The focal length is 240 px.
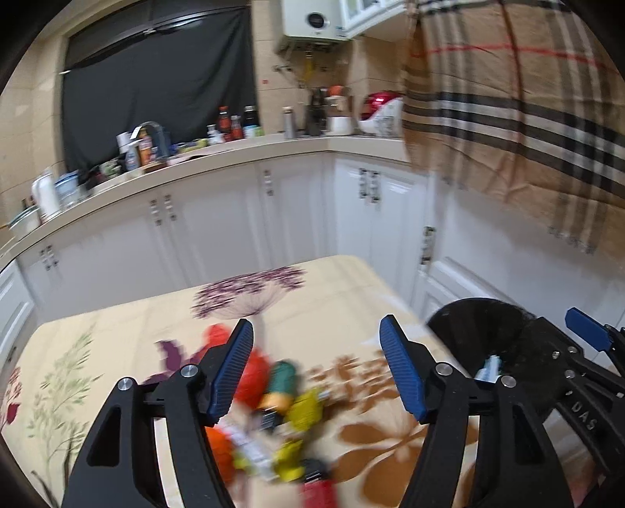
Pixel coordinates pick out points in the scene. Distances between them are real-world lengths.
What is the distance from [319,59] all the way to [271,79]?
363mm

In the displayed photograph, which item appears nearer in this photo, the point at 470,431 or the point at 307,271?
the point at 470,431

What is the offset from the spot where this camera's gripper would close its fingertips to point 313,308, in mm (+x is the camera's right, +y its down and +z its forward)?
(-2, 24, 171)

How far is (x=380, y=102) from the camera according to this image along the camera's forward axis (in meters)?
0.889

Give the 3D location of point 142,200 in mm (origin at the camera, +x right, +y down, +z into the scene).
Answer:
(-747, -265, 808)

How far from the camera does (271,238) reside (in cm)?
114.6

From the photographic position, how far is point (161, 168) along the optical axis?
837 mm

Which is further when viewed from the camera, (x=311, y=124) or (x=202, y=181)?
(x=311, y=124)

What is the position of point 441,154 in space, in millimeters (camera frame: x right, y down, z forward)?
(286, -246, 453)

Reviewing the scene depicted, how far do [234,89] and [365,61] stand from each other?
33.36 inches

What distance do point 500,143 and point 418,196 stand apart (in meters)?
0.346

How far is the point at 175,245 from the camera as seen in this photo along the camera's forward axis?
962 mm

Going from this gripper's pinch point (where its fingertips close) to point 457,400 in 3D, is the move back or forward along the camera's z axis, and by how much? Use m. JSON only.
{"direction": "back", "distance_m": 0.074}

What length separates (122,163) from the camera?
3.589 ft

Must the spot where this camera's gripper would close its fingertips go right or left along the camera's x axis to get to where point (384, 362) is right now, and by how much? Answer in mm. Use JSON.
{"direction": "right", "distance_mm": 69}

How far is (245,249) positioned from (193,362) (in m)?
0.922

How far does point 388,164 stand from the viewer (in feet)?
2.351

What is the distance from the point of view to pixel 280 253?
3.964ft

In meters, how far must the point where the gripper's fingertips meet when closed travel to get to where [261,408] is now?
0.107

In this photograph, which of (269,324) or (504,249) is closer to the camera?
(269,324)

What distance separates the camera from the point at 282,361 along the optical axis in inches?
8.25

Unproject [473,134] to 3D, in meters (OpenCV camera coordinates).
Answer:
(0.314, -0.255, 0.350)

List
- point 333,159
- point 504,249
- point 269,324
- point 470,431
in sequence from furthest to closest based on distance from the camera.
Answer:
point 333,159 → point 504,249 → point 269,324 → point 470,431

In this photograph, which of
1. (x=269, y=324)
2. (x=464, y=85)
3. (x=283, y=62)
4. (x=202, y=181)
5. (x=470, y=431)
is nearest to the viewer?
(x=470, y=431)

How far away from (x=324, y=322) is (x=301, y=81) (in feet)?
5.297

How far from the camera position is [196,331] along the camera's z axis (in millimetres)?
276

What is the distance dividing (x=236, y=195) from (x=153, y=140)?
852mm
